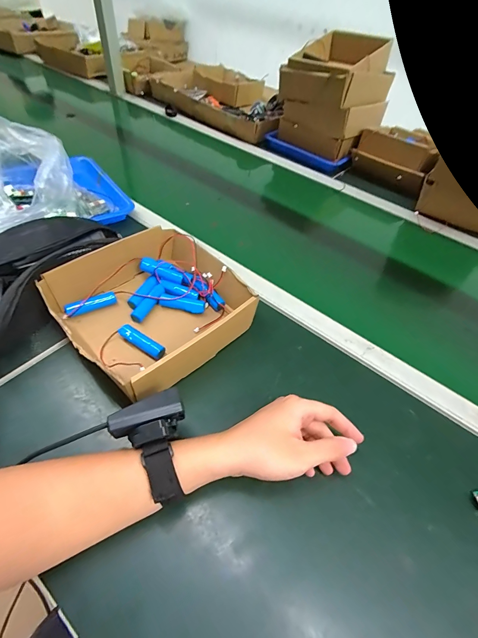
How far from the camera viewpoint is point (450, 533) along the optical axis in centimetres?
31.5

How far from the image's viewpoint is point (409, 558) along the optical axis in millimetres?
298

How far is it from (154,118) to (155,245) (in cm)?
85.5

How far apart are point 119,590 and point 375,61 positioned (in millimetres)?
1064

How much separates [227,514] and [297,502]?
71 millimetres

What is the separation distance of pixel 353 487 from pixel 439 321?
547 millimetres

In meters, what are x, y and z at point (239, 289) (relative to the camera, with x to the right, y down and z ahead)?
(0.000, -0.042, 0.458)

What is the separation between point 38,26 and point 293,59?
1490 millimetres

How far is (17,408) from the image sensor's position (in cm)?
36.7

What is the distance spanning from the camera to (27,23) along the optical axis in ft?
4.832

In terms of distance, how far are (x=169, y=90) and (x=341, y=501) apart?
1186 millimetres

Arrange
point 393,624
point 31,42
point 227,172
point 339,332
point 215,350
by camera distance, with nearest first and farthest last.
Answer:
1. point 393,624
2. point 215,350
3. point 339,332
4. point 227,172
5. point 31,42

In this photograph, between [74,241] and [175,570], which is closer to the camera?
[175,570]

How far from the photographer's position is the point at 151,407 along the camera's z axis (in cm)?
30.0

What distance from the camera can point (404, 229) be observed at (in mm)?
724

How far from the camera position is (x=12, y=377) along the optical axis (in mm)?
388

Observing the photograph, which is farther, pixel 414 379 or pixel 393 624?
pixel 414 379

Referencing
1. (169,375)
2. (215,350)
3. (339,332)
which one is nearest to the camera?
(169,375)

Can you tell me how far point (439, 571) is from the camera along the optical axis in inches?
11.60

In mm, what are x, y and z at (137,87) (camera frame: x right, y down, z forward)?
(-347, -791, 1083)

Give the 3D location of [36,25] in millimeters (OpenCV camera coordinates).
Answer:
(-949, -1370, 1478)

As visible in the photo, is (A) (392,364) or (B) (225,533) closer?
(B) (225,533)

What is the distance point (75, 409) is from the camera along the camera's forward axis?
364 mm
